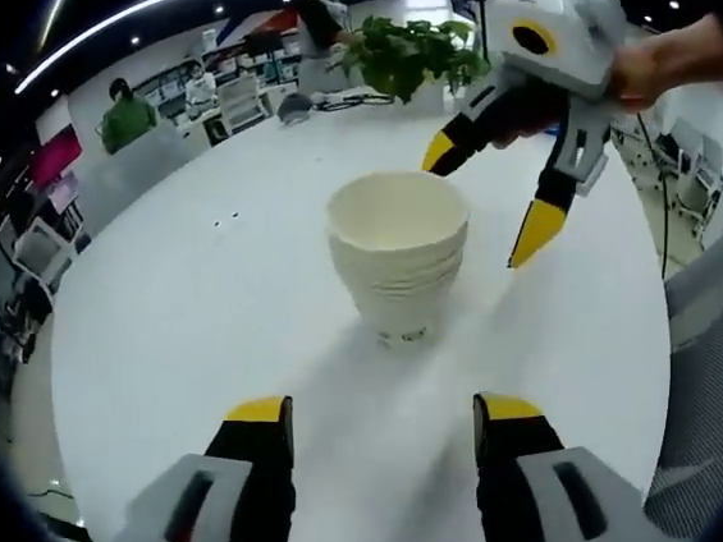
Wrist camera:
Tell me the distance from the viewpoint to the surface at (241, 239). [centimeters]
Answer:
34.3 centimeters
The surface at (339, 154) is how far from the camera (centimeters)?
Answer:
49.6 centimeters
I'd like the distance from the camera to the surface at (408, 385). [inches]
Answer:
7.2 inches
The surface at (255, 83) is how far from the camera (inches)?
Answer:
85.0 inches
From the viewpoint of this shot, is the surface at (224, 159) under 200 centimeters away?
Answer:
Yes
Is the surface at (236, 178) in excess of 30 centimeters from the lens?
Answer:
Yes
